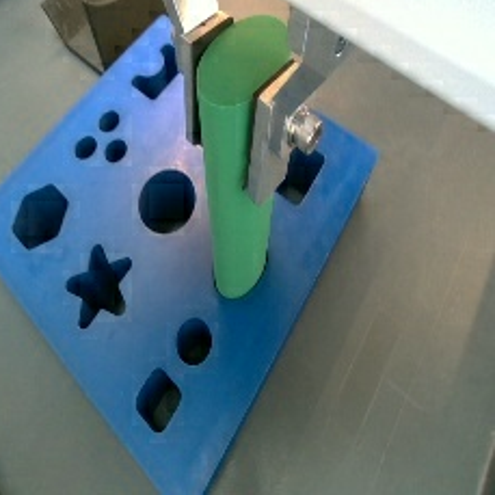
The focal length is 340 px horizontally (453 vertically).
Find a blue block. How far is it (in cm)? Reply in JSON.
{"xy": [176, 370], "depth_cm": 20.7}
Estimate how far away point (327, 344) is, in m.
0.255
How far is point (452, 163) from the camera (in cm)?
30.9
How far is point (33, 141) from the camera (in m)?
0.350
